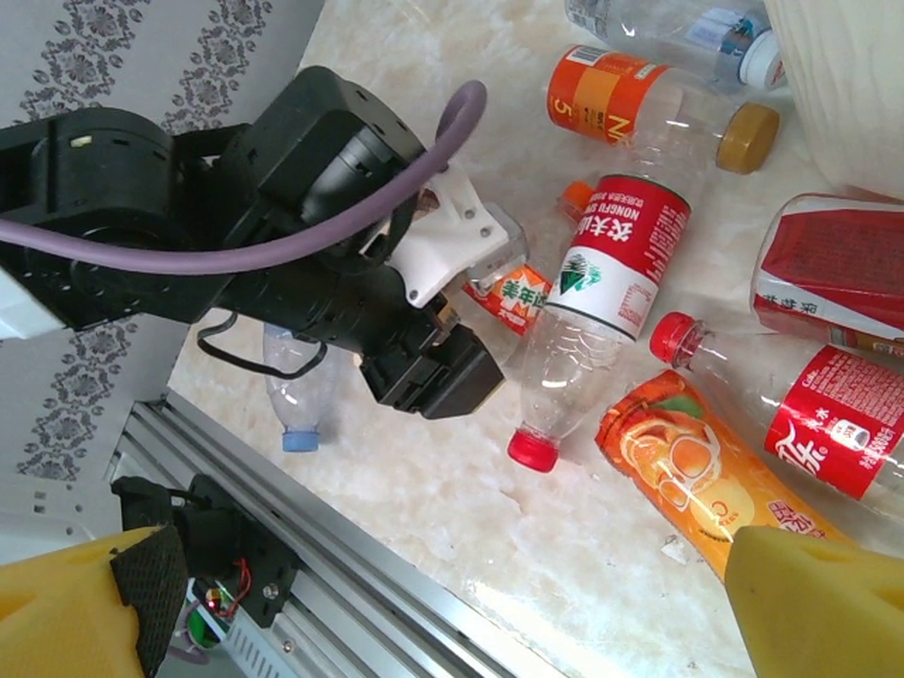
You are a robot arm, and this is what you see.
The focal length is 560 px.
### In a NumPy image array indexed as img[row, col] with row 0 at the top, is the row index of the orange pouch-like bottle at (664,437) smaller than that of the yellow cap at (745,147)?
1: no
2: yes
1

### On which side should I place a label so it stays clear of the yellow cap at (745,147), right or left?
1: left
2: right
1

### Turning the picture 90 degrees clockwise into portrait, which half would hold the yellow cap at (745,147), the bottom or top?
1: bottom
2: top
1

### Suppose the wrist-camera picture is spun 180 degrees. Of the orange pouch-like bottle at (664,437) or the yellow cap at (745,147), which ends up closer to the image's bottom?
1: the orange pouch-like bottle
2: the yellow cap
2

